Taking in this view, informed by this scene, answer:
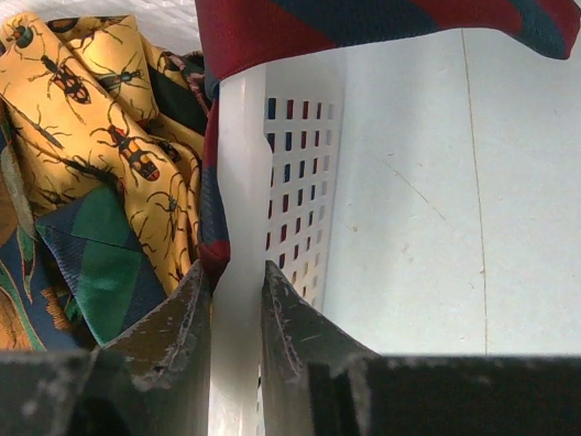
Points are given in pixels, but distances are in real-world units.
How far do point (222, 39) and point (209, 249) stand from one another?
0.052 meters

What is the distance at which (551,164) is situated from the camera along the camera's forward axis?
0.554ft

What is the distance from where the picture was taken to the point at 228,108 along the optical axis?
4.57 inches

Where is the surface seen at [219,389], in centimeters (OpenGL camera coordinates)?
(-2.0, -4.7, -12.9)

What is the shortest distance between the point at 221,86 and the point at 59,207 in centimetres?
11.2

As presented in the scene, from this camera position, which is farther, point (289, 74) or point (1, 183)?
point (1, 183)

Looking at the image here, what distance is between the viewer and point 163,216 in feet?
0.614

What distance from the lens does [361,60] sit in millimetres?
206

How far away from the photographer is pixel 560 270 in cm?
17.2

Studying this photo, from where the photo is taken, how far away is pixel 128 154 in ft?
0.620

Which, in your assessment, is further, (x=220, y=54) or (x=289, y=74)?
(x=289, y=74)

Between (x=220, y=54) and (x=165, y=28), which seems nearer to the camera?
(x=220, y=54)

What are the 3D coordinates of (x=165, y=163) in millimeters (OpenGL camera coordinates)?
(-52, 22, -190)

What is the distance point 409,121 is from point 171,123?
99 mm

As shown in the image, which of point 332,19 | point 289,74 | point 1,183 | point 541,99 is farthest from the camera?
point 1,183

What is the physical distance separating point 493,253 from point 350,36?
10.9 cm

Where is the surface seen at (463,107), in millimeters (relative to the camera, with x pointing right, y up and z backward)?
(64, 41, -183)

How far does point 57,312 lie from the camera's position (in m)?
0.192

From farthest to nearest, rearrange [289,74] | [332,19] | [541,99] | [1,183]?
[1,183], [541,99], [289,74], [332,19]

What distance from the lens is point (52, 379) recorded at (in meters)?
0.031

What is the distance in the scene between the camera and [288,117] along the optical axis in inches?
5.78

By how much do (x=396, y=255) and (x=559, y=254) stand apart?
2.34 inches

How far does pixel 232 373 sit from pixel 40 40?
0.159m
